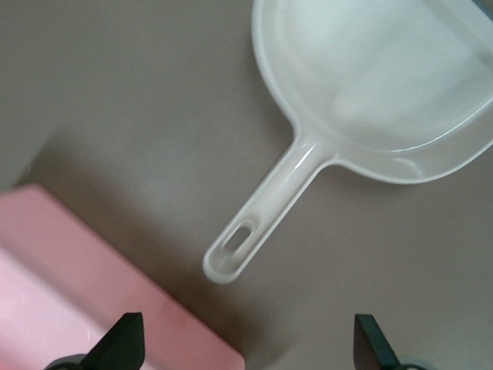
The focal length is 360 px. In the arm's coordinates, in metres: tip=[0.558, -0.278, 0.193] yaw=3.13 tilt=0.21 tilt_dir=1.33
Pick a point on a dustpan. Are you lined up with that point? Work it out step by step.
Dustpan: at (390, 74)
Where the gripper would land: (269, 214)
Offset right in the image ≈ 0.107 m
Offset up in the image ≈ 0.119 m
Image right, in the arm's axes = (cos(yaw), sin(yaw)) = (cos(3.13), sin(3.13)) = (-1.000, 0.012)
Image up, in the arm's axes = (-sin(yaw), cos(yaw)) = (-0.012, -1.000)
Move = offset right × image right + offset up × image up = 0.107 × (-1.000, 0.012) + 0.119 × (-0.012, -1.000) = (-0.108, -0.118) m
New position = tip + move = (0.558, -0.278) + (-0.108, -0.118) = (0.450, -0.396) m
Distance to move = √((-0.108)² + (-0.118)²) = 0.160 m
Lined up (within 0.02 m)? 0.160 ≥ 0.02, so no
